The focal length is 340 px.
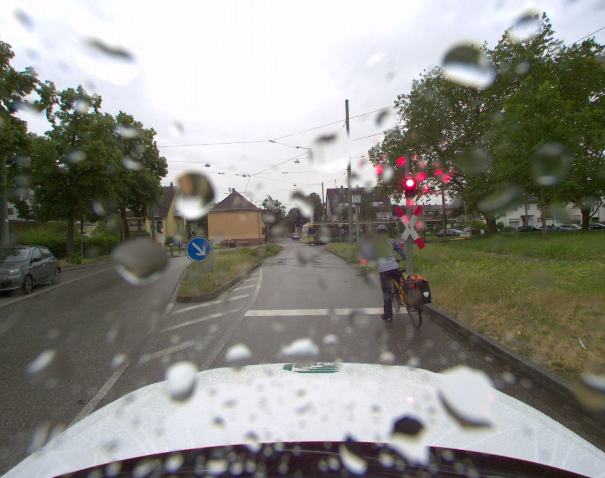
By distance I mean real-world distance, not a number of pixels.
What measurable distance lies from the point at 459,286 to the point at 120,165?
911 inches

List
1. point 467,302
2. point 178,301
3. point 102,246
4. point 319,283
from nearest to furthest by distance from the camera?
point 467,302, point 178,301, point 319,283, point 102,246

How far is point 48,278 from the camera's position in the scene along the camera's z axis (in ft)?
41.9

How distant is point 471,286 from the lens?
7.03 metres

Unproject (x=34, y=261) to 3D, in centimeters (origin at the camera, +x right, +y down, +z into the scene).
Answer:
(-864, 72, 1123)

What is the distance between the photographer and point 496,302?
20.5ft

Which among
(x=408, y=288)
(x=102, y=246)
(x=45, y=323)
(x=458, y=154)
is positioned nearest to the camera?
(x=408, y=288)

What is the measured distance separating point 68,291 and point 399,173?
28.6 meters

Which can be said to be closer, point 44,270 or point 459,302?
point 459,302

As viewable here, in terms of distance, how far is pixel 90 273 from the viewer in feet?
57.5

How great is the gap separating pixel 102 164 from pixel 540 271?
23.0 meters

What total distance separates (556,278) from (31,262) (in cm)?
1466

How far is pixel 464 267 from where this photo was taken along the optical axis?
7.98 metres

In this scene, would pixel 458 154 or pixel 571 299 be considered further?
pixel 458 154

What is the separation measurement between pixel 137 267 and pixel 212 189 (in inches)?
104

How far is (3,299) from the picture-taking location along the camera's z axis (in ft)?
33.8

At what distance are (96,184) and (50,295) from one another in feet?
41.9

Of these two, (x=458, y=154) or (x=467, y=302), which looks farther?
(x=458, y=154)

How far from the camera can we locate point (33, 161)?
20956mm

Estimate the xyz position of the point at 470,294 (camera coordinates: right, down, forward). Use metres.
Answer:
(3.31, 1.07, 6.76)

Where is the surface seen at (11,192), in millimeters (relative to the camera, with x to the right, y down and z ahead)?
(-17208, -2722, 20549)

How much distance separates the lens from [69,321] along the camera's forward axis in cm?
709

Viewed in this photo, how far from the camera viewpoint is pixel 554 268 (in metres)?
7.84
